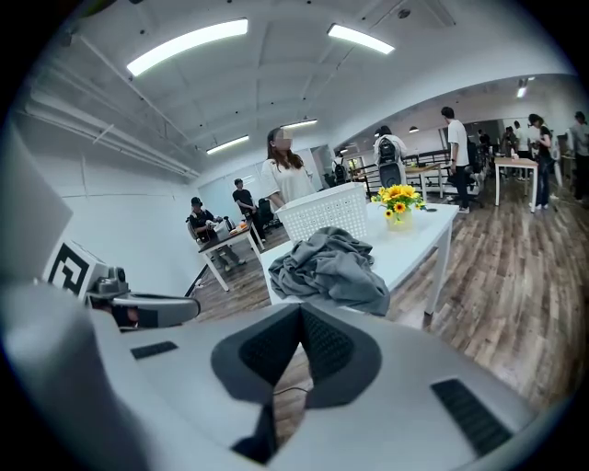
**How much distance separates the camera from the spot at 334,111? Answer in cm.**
Depth: 385.3 cm.

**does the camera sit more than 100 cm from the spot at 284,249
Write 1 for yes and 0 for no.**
0

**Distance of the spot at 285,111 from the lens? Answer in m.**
Depth: 3.648 m.

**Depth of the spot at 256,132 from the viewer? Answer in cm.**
414.7 cm from the camera.

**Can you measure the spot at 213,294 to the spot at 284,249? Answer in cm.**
About 218.0 cm apart.

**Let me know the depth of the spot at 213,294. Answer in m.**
2.072 m, roughly.

